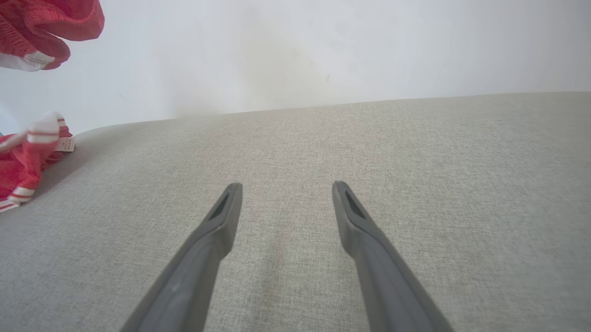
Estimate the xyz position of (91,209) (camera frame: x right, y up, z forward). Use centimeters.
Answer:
(-20.3, -4.4, 22.0)

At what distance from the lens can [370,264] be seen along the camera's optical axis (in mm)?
70

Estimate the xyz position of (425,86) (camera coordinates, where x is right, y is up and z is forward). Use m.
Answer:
(0.263, 0.159, 0.449)

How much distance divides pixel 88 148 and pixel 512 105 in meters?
0.60

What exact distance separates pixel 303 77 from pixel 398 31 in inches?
7.79

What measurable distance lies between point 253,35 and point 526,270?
1.691ft

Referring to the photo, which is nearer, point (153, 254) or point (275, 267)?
point (275, 267)

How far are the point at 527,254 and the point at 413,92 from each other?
0.41m

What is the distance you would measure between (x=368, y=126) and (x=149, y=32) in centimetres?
53.5

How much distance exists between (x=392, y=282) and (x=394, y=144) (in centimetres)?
18.1

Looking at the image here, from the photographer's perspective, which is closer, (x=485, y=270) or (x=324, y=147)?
(x=485, y=270)

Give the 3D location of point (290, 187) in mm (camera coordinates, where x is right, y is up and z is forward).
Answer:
(-3, -19, 194)

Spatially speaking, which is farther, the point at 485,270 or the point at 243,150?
the point at 243,150

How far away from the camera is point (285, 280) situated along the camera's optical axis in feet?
0.44

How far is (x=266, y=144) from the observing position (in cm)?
26.2

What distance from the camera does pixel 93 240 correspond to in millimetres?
188

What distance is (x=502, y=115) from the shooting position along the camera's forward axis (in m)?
0.24

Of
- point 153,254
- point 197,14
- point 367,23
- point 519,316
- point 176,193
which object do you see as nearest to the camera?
point 519,316

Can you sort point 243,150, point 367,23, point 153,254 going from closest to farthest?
point 153,254 → point 243,150 → point 367,23

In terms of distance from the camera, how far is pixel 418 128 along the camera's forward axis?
0.24 metres

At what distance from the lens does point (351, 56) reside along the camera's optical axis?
17.51 inches

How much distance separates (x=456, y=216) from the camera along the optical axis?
147mm

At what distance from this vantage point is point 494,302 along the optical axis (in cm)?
10.8
